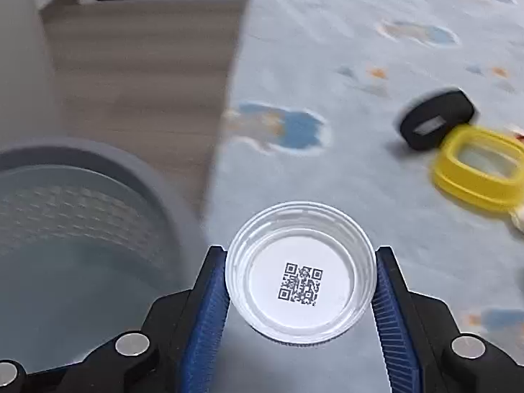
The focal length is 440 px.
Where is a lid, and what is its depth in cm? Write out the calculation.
Position in the image: (298, 265)
Edge pixels: (300, 201), (300, 344)
Apparent size = 344 - 201 = 143 px
Actual size ~ 3.9 cm
Depth = focal length * actual size / apparent size = 440 * 3.9 / 143 = 12.0 cm
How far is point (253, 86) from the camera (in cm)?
36.0
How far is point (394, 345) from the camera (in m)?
0.09
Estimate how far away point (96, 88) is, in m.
1.15
